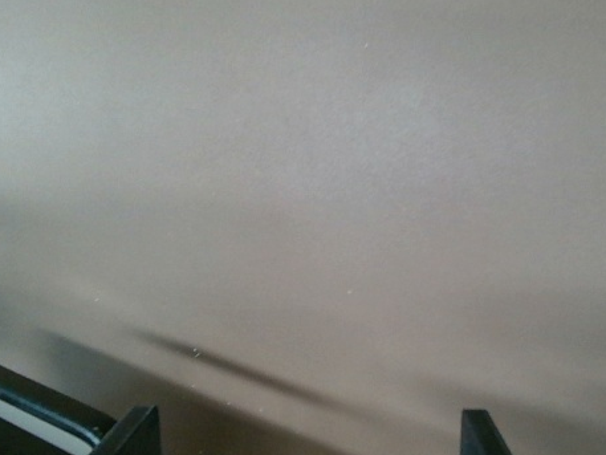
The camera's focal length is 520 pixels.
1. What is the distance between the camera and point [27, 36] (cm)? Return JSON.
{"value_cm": 43.0}
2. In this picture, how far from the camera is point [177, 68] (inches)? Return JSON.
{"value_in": 14.4}
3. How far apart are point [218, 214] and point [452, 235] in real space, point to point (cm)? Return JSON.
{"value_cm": 15.9}
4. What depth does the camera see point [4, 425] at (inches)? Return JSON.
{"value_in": 9.5}
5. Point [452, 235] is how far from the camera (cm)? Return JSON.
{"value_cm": 28.6}
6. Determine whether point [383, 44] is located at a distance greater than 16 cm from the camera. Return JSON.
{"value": true}
